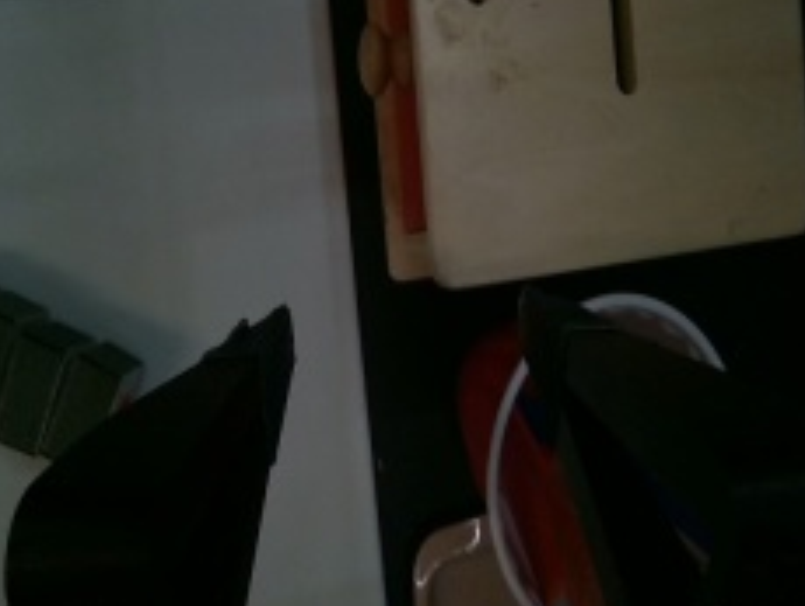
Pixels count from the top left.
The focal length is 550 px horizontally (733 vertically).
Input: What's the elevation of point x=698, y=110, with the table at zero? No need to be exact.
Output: 9 cm
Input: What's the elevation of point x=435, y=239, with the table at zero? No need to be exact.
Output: 9 cm
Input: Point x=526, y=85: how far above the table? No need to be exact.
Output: 9 cm
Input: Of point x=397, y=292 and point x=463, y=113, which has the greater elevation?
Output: point x=463, y=113
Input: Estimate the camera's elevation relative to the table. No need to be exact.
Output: 27 cm
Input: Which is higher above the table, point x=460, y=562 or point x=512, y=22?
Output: point x=512, y=22
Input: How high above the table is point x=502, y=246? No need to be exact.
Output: 9 cm
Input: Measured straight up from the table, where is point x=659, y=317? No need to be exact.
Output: 8 cm
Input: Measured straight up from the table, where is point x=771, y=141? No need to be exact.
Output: 9 cm
